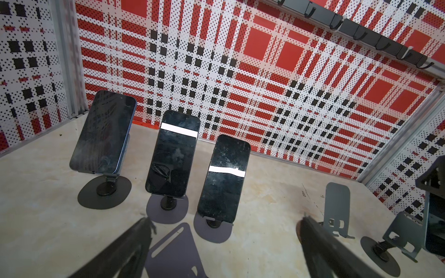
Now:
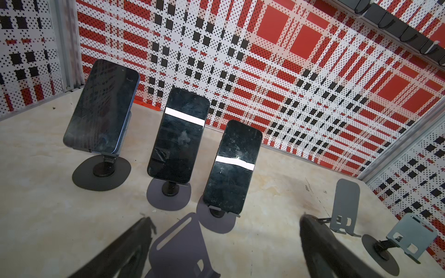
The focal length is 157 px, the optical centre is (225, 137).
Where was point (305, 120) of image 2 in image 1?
[298, 127]
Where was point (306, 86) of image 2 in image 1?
[295, 96]
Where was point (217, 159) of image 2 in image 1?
[209, 172]
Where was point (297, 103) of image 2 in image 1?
[289, 112]
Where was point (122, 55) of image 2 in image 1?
[121, 81]
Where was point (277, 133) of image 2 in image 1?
[273, 141]
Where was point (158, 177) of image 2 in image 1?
[156, 193]
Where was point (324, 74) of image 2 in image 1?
[310, 83]
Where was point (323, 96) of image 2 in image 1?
[312, 103]
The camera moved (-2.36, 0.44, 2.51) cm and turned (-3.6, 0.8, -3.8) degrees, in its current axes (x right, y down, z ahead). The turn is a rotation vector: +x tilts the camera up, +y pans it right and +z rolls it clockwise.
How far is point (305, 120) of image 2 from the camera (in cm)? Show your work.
Same point in image 1: (298, 127)
Lens distortion: small
Corrected for the turn = (298, 127) rotated by (3.6, -0.8, 3.8) degrees = (297, 122)
Disparity in x = 297 - 305 = -8 px, too small to triangulate
Depth: about 62.3 cm
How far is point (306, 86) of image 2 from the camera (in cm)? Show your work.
Same point in image 1: (295, 96)
Lens distortion: small
Corrected for the turn = (295, 96) rotated by (3.6, -0.8, 3.8) degrees = (297, 90)
Disparity in x = 297 - 306 = -9 px, too small to triangulate
Depth: about 54.8 cm
